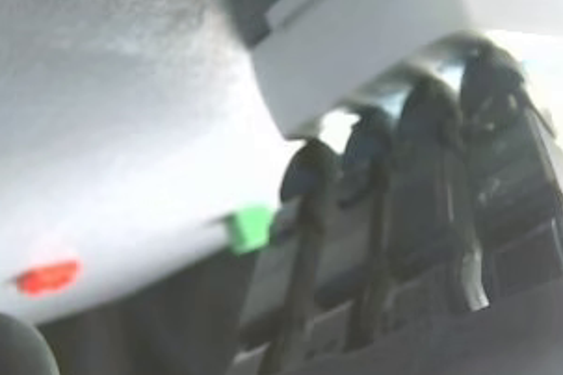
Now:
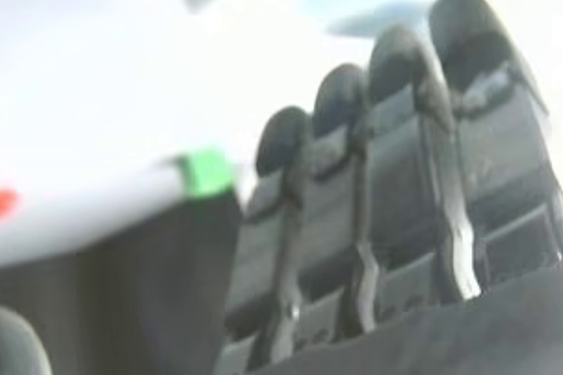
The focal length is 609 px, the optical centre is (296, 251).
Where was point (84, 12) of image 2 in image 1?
[167, 121]
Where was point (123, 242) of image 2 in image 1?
[165, 291]
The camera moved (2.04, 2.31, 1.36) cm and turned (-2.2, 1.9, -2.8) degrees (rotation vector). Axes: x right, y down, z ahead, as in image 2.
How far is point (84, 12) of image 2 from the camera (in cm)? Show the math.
Match in image 1: (167, 121)
Lens distortion: small
Without the rotation = (167, 121) rotated by (2.2, -1.9, 2.8) degrees = (152, 88)
Shift in y = 88 - 12 = 76 px
Pixels from centre = 88 - 251 = -163 px
Depth = (focal length * move down - pixels from centre * move ahead) / shift = (609 * 2.31 - (-163) * 1.36) / 76 = (1406.79 - (-221.68)) / 76 = 1628.47 / 76 = 21.4 cm
